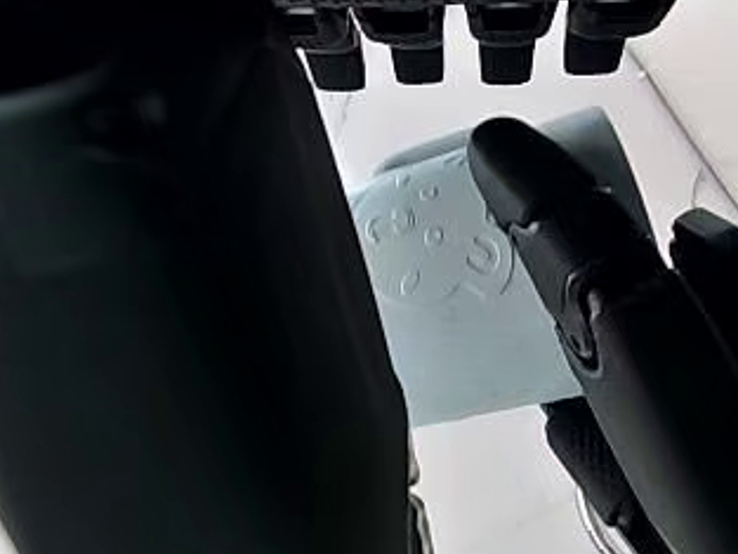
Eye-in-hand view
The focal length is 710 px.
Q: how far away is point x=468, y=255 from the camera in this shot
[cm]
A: 18.2
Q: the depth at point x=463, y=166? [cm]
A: 18.2
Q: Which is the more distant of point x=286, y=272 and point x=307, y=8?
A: point x=307, y=8
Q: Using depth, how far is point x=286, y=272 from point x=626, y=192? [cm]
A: 12.8
